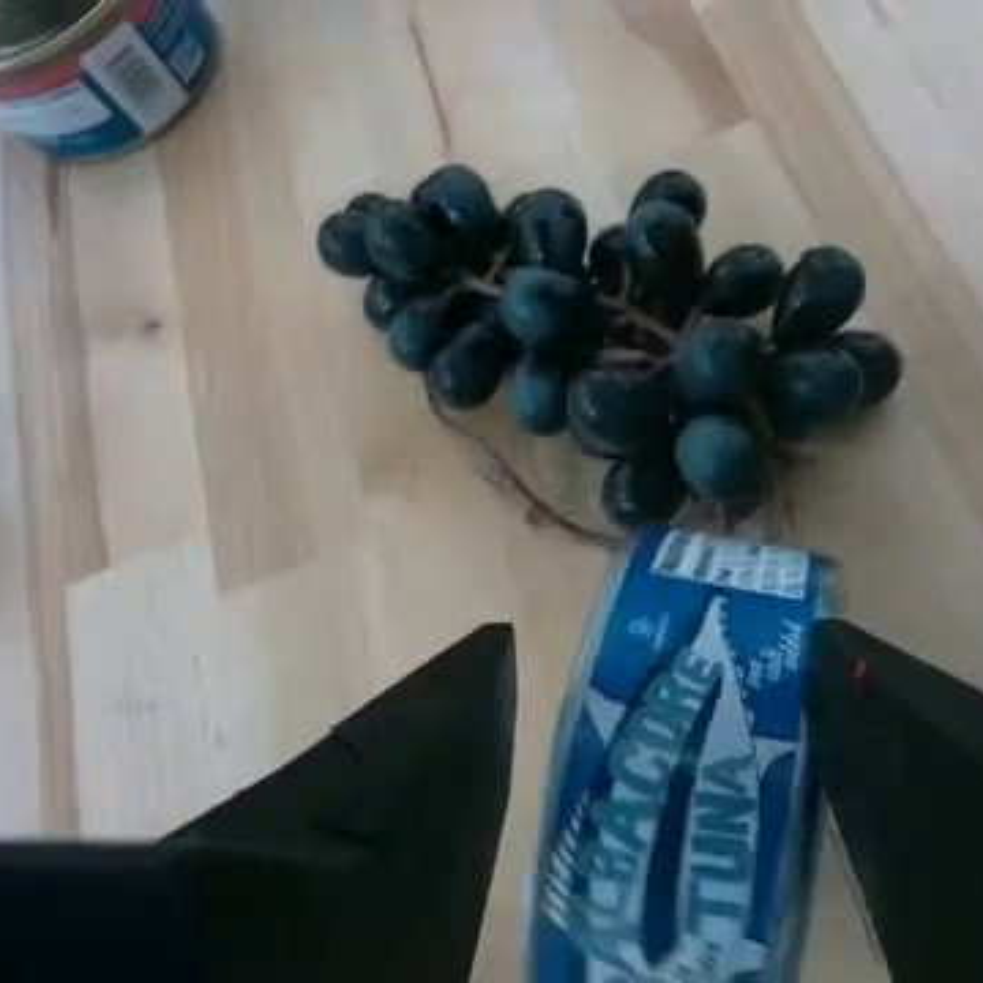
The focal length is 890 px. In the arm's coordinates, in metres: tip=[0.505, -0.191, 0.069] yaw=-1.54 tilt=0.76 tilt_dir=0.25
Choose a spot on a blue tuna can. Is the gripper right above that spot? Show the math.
Blue tuna can: pixel (684, 735)
Spot straight below the gripper: (674, 660)
Offset right in the image ≈ 0.001 m
Offset up in the image ≈ -0.009 m
Image right, in the arm's axes = (cos(yaw), sin(yaw)) = (cos(-1.54), sin(-1.54)) = (0.031, -1.000)
Image up, in the arm's axes = (-sin(yaw), cos(yaw)) = (1.000, 0.031)
Move = offset right · image right + offset up · image up = 0.001 · (0.031, -1.000) + (-0.009) · (1.000, 0.031) = (-0.009, -0.001) m
New position = tip + move = (0.505, -0.191) + (-0.009, -0.001) = (0.496, -0.192) m
Distance to move = √((-0.009)² + (-0.001)²) = 0.009 m
Lined up (within 0.02 m)? 0.009 < 0.02, so yes
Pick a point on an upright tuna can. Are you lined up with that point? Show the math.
Upright tuna can: pixel (66, 50)
Spot straight below the gripper: (674, 660)
Offset right in the image ≈ -0.181 m
Offset up in the image ≈ 0.202 m
Image right, in the arm's axes = (cos(yaw), sin(yaw)) = (cos(-1.54), sin(-1.54)) = (0.031, -1.000)
Image up, in the arm's axes = (-sin(yaw), cos(yaw)) = (1.000, 0.031)
Move = offset right · image right + offset up · image up = -0.181 · (0.031, -1.000) + 0.202 · (1.000, 0.031) = (0.196, 0.187) m
New position = tip + move = (0.505, -0.191) + (0.196, 0.187) = (0.701, -0.004) m
Distance to move = √(0.196² + 0.187²) = 0.271 m
Lined up (within 0.02 m)? 0.271 ≥ 0.02, so no
